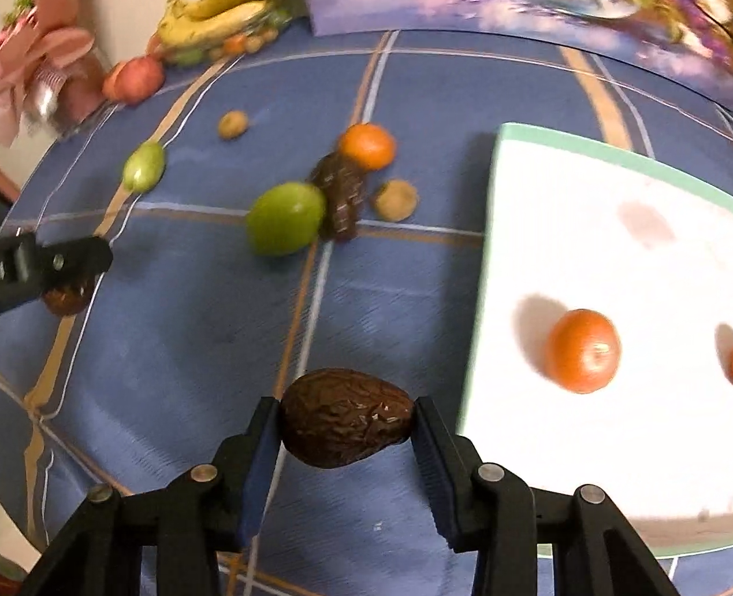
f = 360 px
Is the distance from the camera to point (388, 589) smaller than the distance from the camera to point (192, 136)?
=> Yes.
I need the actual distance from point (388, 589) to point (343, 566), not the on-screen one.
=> Best guess: 2.5 centimetres.
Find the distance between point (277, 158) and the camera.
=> The depth is 25.5 centimetres.
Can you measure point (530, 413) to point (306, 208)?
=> About 15.7 centimetres.
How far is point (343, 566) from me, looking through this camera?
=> Roughly 13.6 centimetres.
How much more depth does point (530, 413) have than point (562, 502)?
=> Approximately 8.8 centimetres.
